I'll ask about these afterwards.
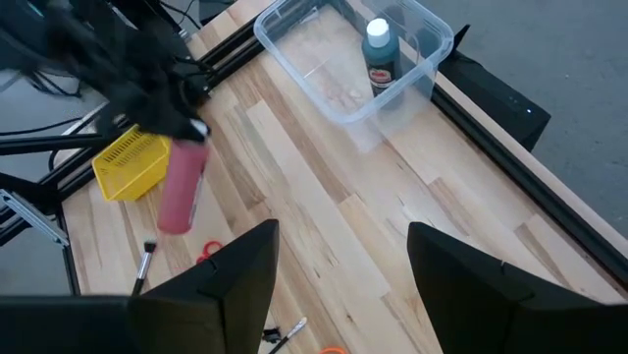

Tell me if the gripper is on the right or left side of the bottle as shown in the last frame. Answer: Right.
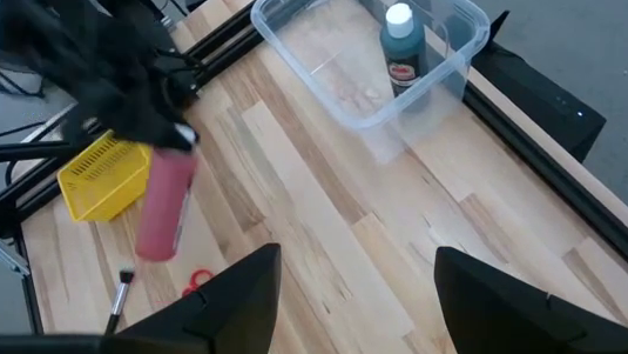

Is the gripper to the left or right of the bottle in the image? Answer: Right.
